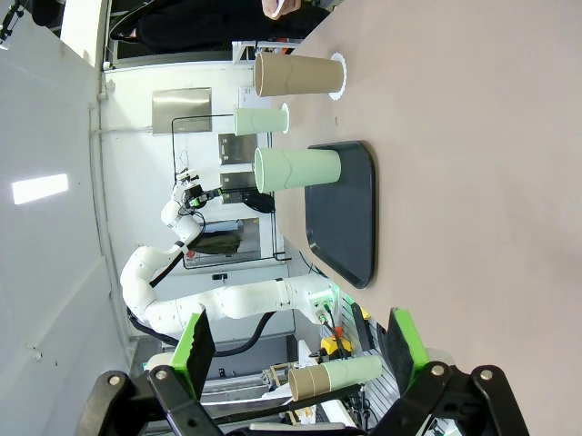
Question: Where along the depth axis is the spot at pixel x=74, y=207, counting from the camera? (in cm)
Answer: About 296.7 centimeters.

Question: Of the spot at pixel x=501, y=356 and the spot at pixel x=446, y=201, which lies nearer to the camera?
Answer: The spot at pixel x=501, y=356.

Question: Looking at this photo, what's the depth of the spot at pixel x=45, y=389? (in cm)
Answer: About 188.0 centimeters.

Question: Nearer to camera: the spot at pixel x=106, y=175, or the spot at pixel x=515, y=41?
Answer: The spot at pixel x=515, y=41.

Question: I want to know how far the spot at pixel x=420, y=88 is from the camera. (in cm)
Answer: About 37.2 centimeters.

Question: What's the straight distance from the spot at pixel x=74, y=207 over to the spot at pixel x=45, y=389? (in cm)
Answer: About 189.7 centimeters.

